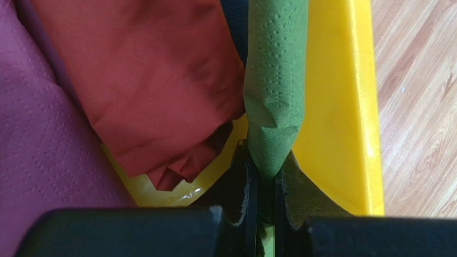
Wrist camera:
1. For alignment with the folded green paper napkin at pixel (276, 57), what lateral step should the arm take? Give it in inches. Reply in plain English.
That's 0.1 inches right.
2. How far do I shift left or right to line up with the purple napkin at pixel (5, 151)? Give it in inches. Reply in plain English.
About 2.7 inches left.
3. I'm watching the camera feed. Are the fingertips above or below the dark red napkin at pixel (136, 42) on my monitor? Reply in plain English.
The fingertips appear below the dark red napkin at pixel (136, 42) in the photo.
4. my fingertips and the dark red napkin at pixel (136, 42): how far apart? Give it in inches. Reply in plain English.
3.2 inches, roughly.
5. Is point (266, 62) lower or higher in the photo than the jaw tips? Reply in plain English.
In the photo, point (266, 62) appears higher than the jaw tips.
